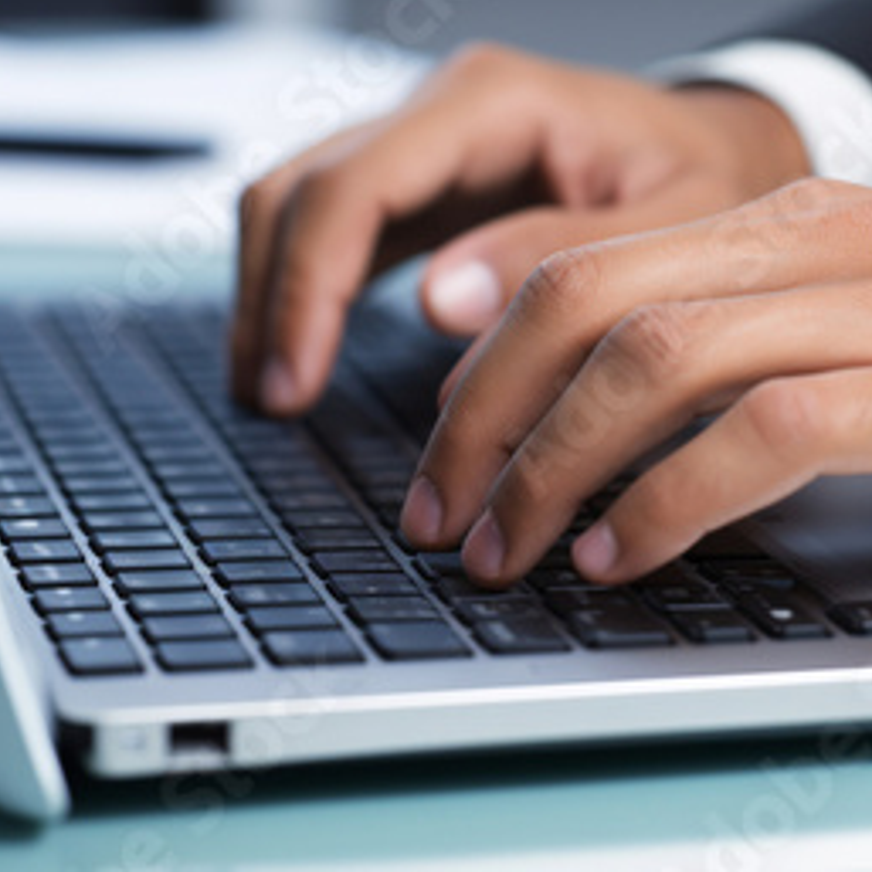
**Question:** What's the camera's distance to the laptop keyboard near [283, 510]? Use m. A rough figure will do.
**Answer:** 0.61 meters

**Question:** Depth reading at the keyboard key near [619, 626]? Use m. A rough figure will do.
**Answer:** 0.53 meters

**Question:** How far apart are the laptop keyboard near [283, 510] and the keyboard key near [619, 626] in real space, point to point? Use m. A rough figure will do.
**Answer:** 0.10 meters

